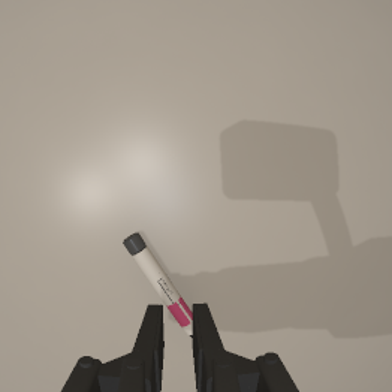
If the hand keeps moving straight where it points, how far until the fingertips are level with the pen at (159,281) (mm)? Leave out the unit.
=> 28
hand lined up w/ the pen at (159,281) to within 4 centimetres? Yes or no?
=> Yes
